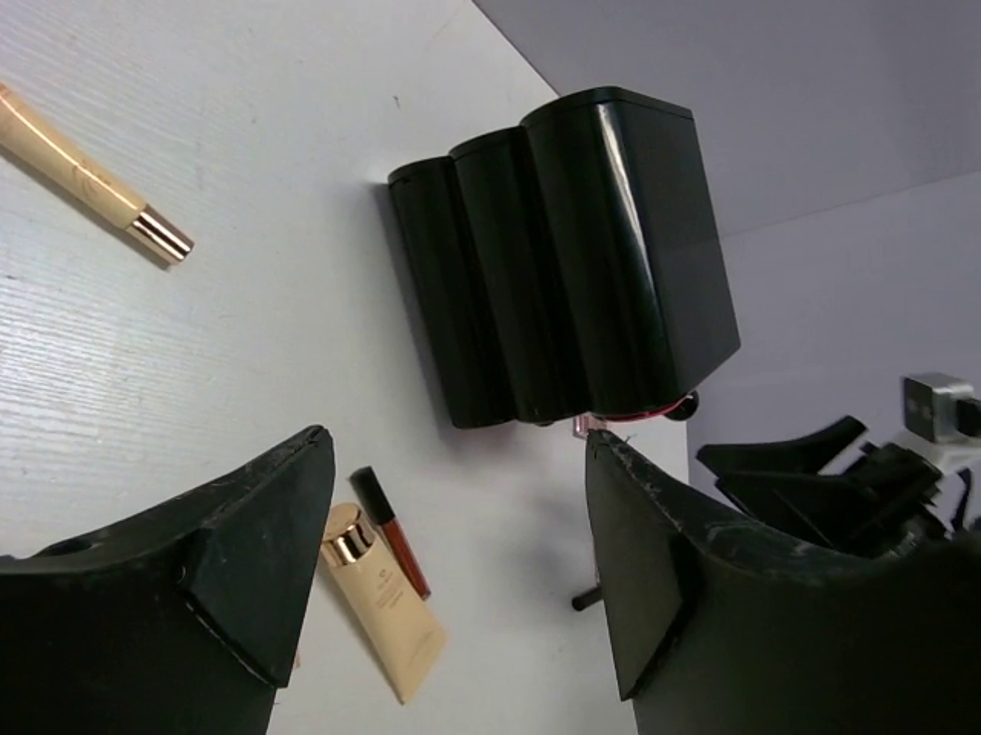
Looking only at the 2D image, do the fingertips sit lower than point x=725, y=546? No.
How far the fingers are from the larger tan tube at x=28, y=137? 258 millimetres.
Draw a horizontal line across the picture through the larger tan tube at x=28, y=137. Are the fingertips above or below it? Below.
